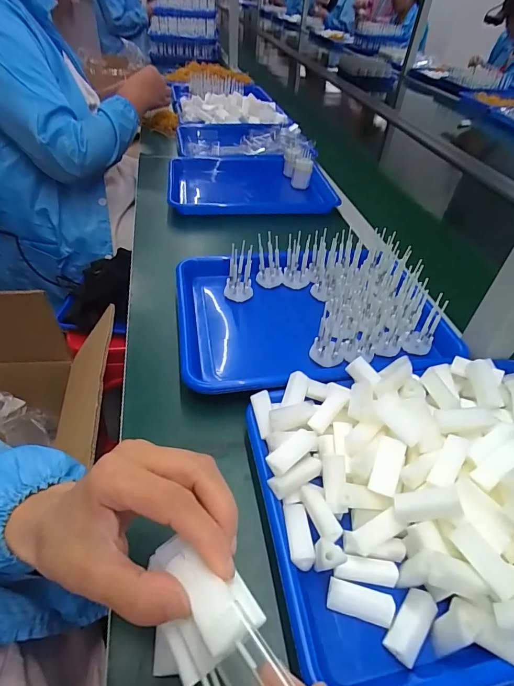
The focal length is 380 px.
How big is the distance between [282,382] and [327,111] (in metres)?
2.494

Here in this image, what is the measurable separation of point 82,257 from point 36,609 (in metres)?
0.916

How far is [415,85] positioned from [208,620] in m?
2.410

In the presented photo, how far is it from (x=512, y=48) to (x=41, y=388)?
2579 millimetres

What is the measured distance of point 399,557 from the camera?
0.974 ft

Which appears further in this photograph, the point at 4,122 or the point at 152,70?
the point at 152,70

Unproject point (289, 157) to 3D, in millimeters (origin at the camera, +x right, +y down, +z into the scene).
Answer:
(71, -408, 845)

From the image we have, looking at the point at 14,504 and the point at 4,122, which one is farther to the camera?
the point at 4,122

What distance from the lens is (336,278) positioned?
54.5 cm

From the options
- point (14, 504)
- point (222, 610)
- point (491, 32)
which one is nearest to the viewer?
point (222, 610)

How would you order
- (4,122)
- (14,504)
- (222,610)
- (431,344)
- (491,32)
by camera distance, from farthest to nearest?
(491,32)
(4,122)
(431,344)
(14,504)
(222,610)

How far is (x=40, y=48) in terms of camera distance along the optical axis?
2.759ft

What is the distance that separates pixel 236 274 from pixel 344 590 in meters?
0.366

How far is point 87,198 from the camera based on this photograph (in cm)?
98.1

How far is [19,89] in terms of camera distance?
2.582ft

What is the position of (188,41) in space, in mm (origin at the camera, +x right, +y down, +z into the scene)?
(-328, -1446, 1838)

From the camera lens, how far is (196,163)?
889 mm

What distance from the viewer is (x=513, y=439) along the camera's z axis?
0.297m

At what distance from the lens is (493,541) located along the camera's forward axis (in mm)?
264

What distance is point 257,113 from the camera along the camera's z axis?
3.822ft

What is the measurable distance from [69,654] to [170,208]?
0.638m

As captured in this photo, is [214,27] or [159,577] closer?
[159,577]

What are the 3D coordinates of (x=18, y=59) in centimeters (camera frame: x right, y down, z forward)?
(-48.2, -57.1, 77.3)
